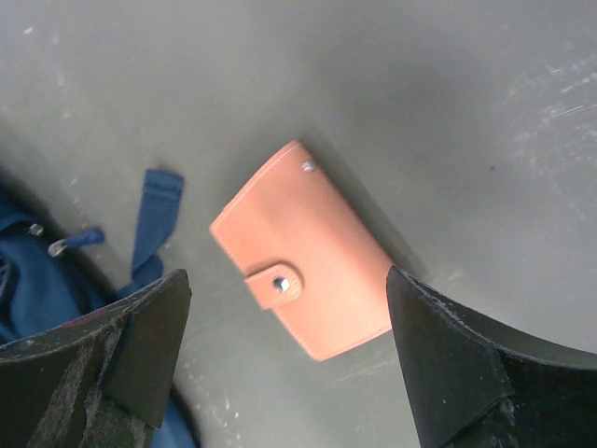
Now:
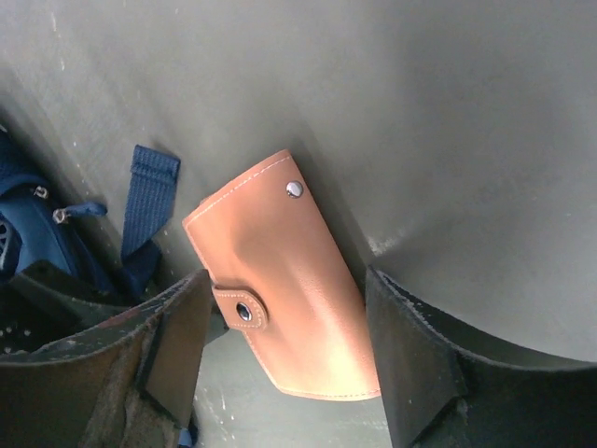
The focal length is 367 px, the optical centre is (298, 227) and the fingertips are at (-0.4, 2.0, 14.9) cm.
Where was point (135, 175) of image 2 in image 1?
[145, 195]
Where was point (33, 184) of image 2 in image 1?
[27, 223]
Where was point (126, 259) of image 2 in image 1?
[135, 272]
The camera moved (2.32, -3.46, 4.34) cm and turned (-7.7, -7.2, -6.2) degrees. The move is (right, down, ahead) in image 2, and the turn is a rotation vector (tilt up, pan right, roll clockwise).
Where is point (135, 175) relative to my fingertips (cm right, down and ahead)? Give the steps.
Match in image 1: (145, 195)
Lens distortion: small
Corrected for the turn = (145, 195) rotated by (7.7, 7.2, 6.2) degrees = (201, 133)
Shift in x = 201 - 135 = 66 px
Pixels from centre = 201 - 298 = -97 px
Depth = (focal length * move right - pixels from centre * move ahead) / shift = (367 * 2.32 - (-97) * 4.34) / 66 = (851.44 - (-420.98)) / 66 = 1272.42 / 66 = 19.3 cm
Right of the camera = (x - centre x) * depth / focal length = (135 - 298) * 19.3 / 367 = -8.6 cm
Down from the camera = (y - centre y) * depth / focal length = (175 - 227) * 19.3 / 367 = -2.7 cm
Offset = (right, down, depth) - fingertips = (-8.6, -2.7, 19.3) - (-0.4, 2.0, 14.9) = (-8.2, -4.7, 4.4) cm
Is that point where the fingertips would close? no
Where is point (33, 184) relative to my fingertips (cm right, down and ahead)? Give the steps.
Match in image 1: (27, 223)
Lens distortion: small
Corrected for the turn = (27, 223) rotated by (7.7, 7.2, 6.2) degrees = (94, 150)
Shift in x = 94 - 33 = 61 px
Pixels from centre = 94 - 298 = -204 px
Depth = (focal length * move right - pixels from centre * move ahead) / shift = (367 * 2.32 - (-204) * 4.34) / 61 = (851.44 - (-885.36)) / 61 = 1736.8 / 61 = 28.5 cm
Right of the camera: about -20.9 cm
Down from the camera: about -3.4 cm
Offset = (right, down, depth) - fingertips = (-20.9, -3.4, 28.5) - (-0.4, 2.0, 14.9) = (-20.5, -5.4, 13.6) cm
Is that point where the fingertips would close? no
